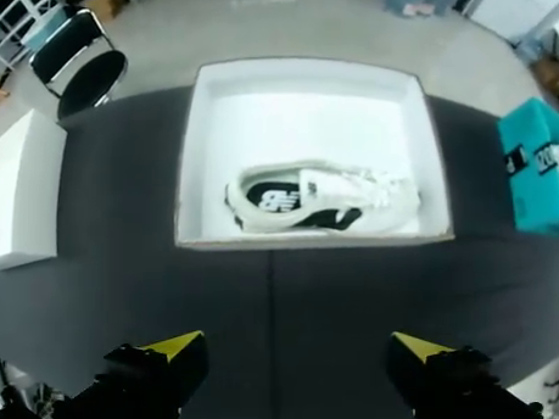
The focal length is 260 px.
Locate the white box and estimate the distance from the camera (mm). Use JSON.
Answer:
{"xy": [311, 238], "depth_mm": 303}

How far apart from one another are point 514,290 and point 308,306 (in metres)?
0.482

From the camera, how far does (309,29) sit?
139.3 cm

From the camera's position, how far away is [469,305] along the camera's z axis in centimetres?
37.2

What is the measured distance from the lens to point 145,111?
46.1 cm

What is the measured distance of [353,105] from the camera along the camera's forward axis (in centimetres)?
45.5

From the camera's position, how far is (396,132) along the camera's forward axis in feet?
1.457

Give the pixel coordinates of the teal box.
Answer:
(536, 177)

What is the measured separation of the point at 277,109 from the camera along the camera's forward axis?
452 millimetres

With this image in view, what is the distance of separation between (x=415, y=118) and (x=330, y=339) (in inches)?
16.07

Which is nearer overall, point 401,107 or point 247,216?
point 247,216

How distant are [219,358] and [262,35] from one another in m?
1.702

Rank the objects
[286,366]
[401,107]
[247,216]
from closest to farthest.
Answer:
1. [247,216]
2. [286,366]
3. [401,107]

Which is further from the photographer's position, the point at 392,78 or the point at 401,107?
the point at 401,107

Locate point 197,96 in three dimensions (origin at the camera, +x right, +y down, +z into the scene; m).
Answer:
(-0.131, -0.181, 0.368)

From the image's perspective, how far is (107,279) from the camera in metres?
0.389

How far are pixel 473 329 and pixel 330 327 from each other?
1.005ft

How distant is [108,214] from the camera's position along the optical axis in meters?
0.414

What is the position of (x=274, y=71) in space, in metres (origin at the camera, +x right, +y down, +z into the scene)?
(-0.012, -0.237, 0.394)
